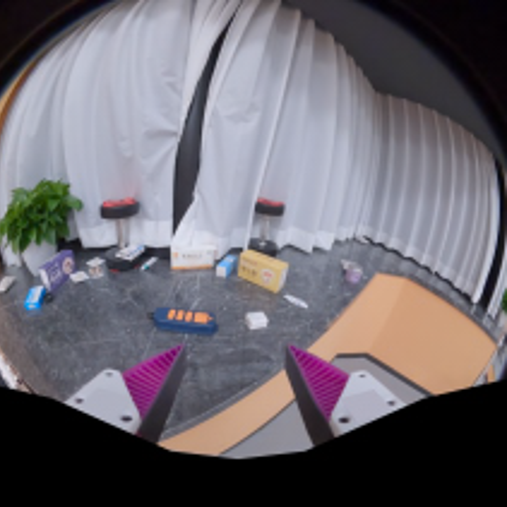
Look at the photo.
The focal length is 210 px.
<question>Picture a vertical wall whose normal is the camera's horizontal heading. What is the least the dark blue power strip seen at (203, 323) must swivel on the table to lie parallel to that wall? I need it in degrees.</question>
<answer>7</answer>
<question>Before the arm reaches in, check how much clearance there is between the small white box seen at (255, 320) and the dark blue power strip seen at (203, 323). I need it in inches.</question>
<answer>4</answer>
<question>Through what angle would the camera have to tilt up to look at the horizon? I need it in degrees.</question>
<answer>23</answer>
